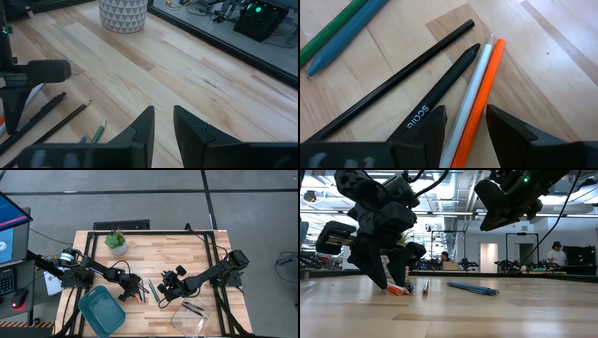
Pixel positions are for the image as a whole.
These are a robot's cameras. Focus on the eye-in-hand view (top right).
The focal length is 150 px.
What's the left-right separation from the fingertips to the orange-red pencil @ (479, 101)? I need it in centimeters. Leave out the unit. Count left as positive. -1.0
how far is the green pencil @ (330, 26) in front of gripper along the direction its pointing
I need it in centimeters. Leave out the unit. 2.1
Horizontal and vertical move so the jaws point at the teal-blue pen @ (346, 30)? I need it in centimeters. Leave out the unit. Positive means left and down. 8.7, -5.6
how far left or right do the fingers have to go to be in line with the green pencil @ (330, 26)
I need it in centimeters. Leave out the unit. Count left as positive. 9.9
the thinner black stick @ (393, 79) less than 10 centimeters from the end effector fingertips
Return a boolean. True
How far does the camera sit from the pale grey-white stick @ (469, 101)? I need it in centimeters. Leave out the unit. 10.4
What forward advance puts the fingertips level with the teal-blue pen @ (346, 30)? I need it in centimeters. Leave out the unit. 2.0
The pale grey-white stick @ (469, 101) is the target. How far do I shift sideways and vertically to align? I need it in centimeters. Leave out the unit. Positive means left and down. -0.3, -1.0
